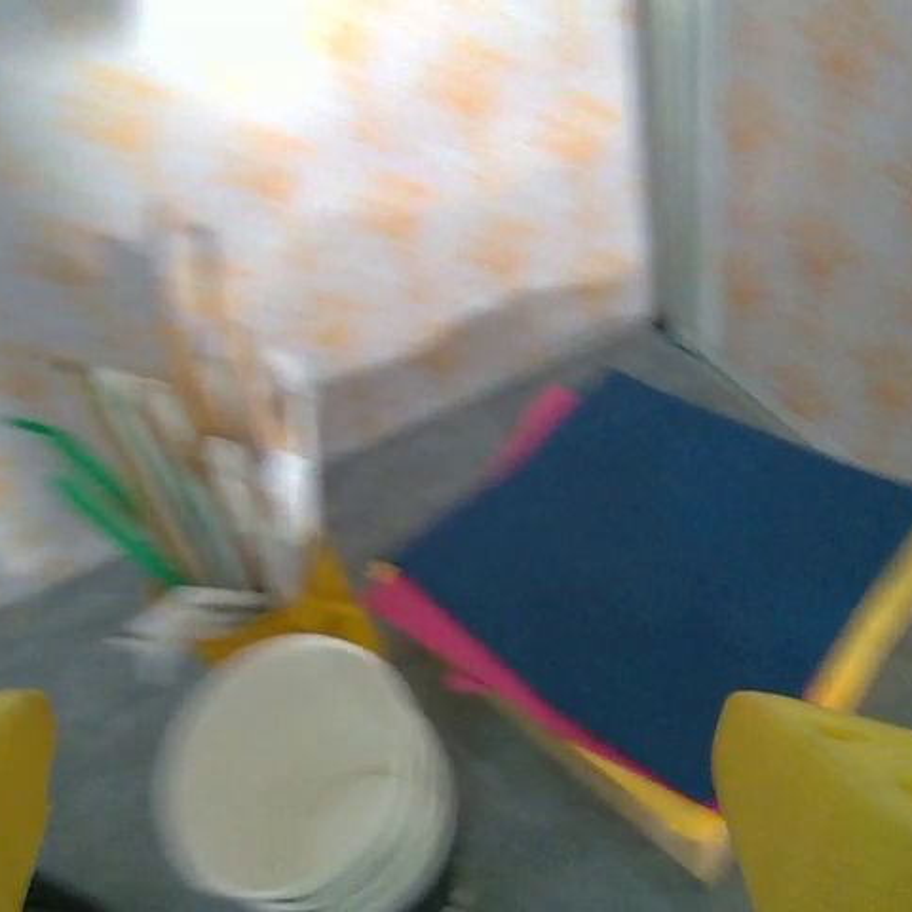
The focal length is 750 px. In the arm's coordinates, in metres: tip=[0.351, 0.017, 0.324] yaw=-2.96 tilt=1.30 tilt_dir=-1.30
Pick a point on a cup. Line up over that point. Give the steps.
Cup: pixel (308, 781)
Going straight down, the gripper lands: below the picture
Offset right in the picture ≈ -0.072 m
Offset up in the picture ≈ 0.059 m
Picture right, in the arm's axes = (cos(yaw), sin(yaw)) = (cos(-2.96), sin(-2.96)) = (-0.984, -0.181)
Picture up, in the arm's axes = (-sin(yaw), cos(yaw)) = (0.181, -0.984)
Move = offset right × picture right + offset up × picture up = -0.072 × (-0.984, -0.181) + 0.059 × (0.181, -0.984) = (0.082, -0.045) m
Target = tip + move = (0.351, 0.017) + (0.082, -0.045) = (0.433, -0.028) m
Length of the move = √(0.082² + (-0.045)²) = 0.094 m
Already lined up (within 0.02 m)? 0.094 ≥ 0.02, so no
